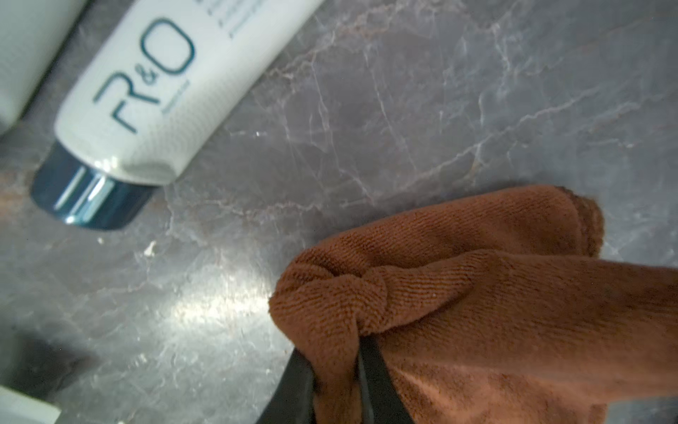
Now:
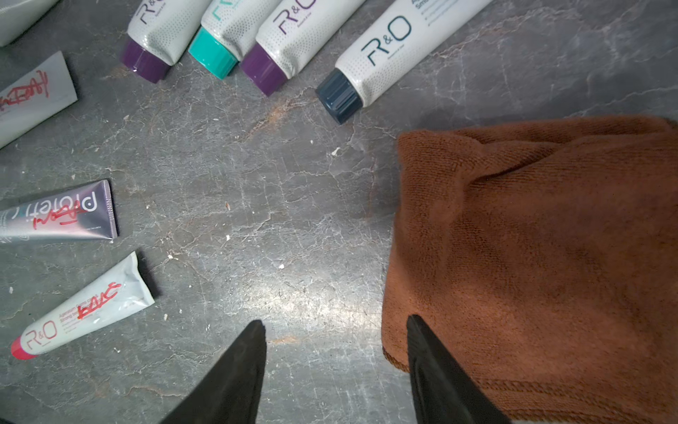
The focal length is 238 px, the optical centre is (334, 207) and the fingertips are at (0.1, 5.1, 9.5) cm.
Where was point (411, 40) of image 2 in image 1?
[202, 72]
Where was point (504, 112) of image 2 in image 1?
[387, 157]
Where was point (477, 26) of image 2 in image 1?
[330, 22]
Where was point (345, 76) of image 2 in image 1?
[78, 160]
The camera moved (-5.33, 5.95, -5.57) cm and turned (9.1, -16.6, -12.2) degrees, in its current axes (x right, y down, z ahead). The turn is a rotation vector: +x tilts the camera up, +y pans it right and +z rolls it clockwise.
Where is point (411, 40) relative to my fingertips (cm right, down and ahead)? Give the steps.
Match in image 1: (202, 72)
Lens distortion: small
With the camera's turn undone = (202, 72) rotated by (-9.1, 16.6, 12.2) degrees = (309, 113)
Shift in x = 309 - 411 = -102 px
Pixels from centre = 309 - 334 = -25 px
Depth = (focal length * move right - pixels from centre * move ahead) / shift = (238 * (-5.33) - (-25) * (-5.57)) / (-102) = (-1268.54 - 139.25) / (-102) = -1407.79 / (-102) = 13.8 cm
Right of the camera ~ 4.5 cm
Down from the camera ~ -9.0 cm
From the fingertips = (right, down, depth) - fingertips = (4.5, -9.0, 13.8) - (0.1, 5.1, 9.5) = (4.4, -14.1, 4.3) cm
Between the fingers? no
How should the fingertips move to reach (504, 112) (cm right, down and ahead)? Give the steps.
Match in image 1: (387, 157)
Lens distortion: small
With the camera's turn undone = (387, 157) rotated by (-9.1, 16.6, 12.2) degrees = (471, 213)
Shift in y = 213 - 112 = 101 px
Pixels from centre = 213 - 207 = 6 px
Depth = (focal length * move down - pixels from centre * move ahead) / shift = (238 * 5.95 - 6 * (-5.57)) / 101 = (1416.1 - (-33.42)) / 101 = 1449.52 / 101 = 14.4 cm
Right of the camera ~ 10.3 cm
Down from the camera ~ -5.4 cm
From the fingertips = (right, down, depth) - fingertips = (10.3, -5.4, 14.4) - (0.1, 5.1, 9.5) = (10.2, -10.5, 4.9) cm
Between the fingers? no
